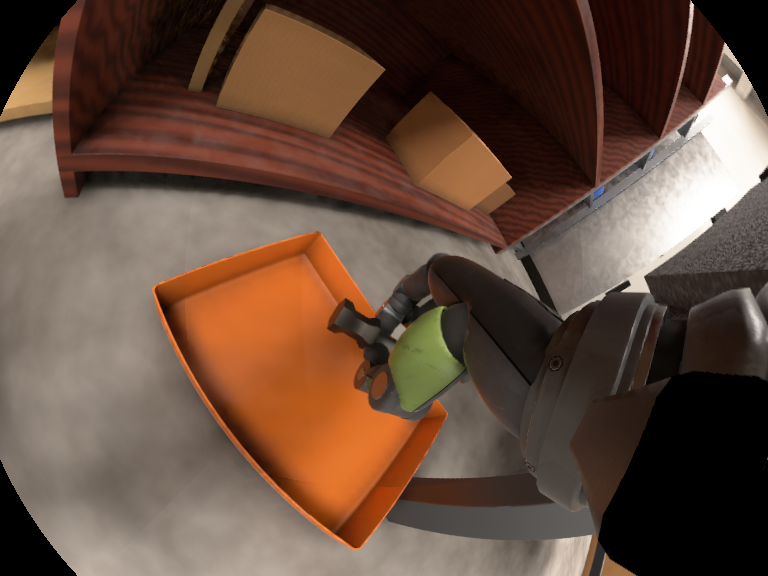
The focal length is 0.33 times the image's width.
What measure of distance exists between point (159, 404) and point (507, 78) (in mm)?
1483

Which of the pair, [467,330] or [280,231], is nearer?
[467,330]

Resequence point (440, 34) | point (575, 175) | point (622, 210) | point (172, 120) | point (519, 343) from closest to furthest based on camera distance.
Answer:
point (519, 343)
point (172, 120)
point (575, 175)
point (440, 34)
point (622, 210)

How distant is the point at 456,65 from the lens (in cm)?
119.8

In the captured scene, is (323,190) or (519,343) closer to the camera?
(519,343)

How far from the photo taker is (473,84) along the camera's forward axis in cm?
114.6

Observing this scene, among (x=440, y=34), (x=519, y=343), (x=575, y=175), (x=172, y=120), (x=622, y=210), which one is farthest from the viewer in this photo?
(x=622, y=210)

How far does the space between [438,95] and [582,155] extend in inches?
42.39

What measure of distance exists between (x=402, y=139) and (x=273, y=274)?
595 millimetres

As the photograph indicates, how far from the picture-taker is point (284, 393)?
0.904 ft

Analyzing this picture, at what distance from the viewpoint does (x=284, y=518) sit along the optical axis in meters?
0.189

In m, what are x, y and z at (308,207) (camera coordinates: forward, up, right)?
(0.464, 0.157, -0.148)

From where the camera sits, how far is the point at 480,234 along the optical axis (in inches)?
34.35

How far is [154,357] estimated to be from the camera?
0.189 metres

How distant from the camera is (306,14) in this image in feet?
2.434

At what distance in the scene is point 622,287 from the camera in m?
1.134

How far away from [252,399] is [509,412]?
28.0 centimetres

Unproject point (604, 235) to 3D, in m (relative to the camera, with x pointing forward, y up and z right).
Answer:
(1.177, 0.339, 1.426)

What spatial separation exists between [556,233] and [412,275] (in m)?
1.643

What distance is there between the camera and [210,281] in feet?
0.847

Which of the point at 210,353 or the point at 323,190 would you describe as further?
the point at 323,190

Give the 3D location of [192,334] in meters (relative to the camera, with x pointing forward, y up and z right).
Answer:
(0.231, -0.054, -0.221)

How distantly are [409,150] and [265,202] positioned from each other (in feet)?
1.540
